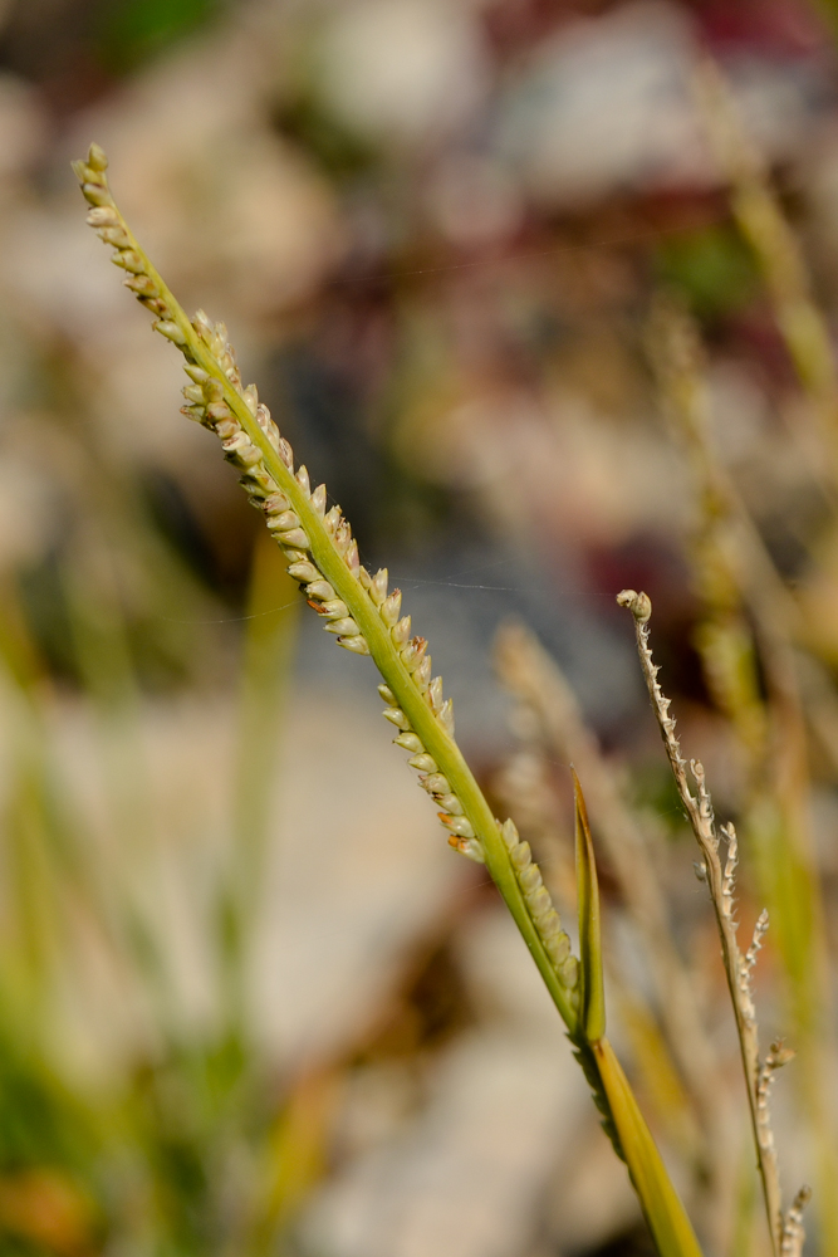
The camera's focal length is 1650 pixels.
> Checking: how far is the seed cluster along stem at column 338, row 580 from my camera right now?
It's 11 centimeters away.
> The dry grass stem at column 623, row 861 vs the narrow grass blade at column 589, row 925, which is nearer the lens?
That's the narrow grass blade.
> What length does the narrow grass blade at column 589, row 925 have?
Probably 2 centimeters.
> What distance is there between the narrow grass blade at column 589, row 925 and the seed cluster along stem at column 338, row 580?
About 3 centimeters.
